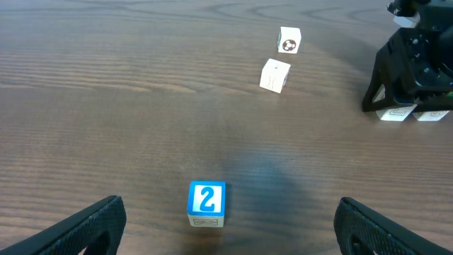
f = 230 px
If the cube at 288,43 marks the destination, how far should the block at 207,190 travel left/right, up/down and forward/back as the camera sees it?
right 0.112 m, up 0.185 m, forward 0.171 m

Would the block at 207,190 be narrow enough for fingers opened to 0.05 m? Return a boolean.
true

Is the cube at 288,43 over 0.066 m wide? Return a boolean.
false

